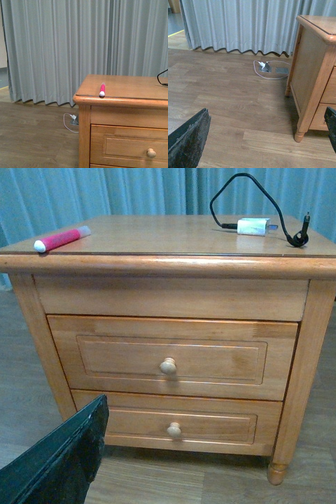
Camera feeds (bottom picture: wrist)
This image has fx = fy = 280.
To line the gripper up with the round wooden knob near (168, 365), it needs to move 50 millimetres to the left.
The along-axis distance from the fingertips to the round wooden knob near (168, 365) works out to 276 millimetres.
